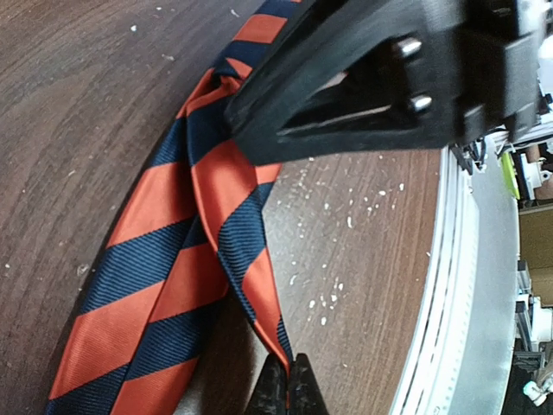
Tell me the distance from the camera to the point at (x=115, y=186).
a. 1.1 inches b. 2.1 inches c. 3.9 inches d. 0.6 inches
Answer:
c.
Tell me the distance from the camera to the point at (x=210, y=76).
a. 4.9 inches b. 7.3 inches
Answer:
a.
Tell me the distance from the camera to the point at (x=481, y=111).
a. 3.3 inches b. 5.3 inches
Answer:
a.
Tell me the distance from the camera to the point at (x=79, y=198).
a. 3.5 inches b. 6.5 inches c. 1.9 inches
Answer:
a.
Tell me the distance from the camera to the point at (x=362, y=387).
a. 6.4 inches b. 9.2 inches
Answer:
a.
